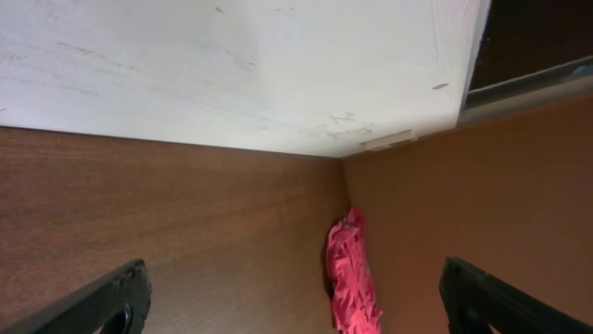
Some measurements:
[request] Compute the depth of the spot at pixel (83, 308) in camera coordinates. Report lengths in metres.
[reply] 0.067 m
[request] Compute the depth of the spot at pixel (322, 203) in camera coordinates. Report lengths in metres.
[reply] 0.807 m
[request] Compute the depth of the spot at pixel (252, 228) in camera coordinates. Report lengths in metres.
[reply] 0.512 m
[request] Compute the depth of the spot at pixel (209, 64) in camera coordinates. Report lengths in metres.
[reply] 0.220 m
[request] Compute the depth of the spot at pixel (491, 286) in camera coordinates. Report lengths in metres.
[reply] 0.072 m
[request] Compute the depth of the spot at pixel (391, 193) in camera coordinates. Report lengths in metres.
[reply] 0.946 m
